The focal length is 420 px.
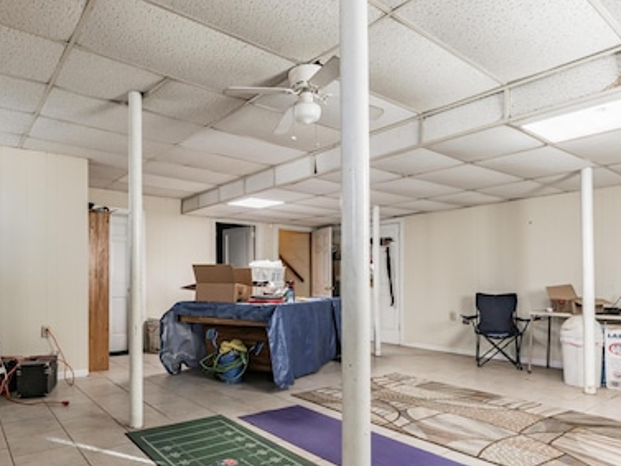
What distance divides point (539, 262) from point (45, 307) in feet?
21.8

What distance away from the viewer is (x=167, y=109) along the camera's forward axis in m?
3.48

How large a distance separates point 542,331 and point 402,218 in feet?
9.52

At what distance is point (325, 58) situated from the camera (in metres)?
2.92

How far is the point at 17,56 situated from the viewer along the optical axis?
2550 millimetres

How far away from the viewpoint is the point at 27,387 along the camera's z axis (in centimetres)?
340

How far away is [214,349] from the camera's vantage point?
4.77 metres

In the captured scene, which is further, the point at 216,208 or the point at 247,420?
the point at 216,208

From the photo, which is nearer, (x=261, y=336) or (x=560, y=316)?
(x=261, y=336)

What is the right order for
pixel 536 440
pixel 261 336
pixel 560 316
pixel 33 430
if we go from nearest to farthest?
pixel 33 430, pixel 536 440, pixel 261 336, pixel 560 316

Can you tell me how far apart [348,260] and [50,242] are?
428 cm

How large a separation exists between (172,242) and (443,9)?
564 cm

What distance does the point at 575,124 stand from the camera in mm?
3950

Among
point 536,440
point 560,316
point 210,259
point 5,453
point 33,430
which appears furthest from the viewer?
point 210,259

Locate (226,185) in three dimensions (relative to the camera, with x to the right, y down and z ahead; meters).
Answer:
(-1.29, -0.68, 6.21)

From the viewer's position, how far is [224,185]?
6231mm

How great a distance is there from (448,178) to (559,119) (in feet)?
6.12

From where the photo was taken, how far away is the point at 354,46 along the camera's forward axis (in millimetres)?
1529

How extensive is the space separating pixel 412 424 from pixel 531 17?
2.78 meters

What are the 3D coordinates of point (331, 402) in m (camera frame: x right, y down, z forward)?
(0.17, 1.57, 3.86)

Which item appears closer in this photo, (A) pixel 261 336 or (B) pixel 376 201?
(A) pixel 261 336

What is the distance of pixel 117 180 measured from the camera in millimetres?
5638

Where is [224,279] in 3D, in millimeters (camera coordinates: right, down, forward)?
(-1012, 541, 4735)
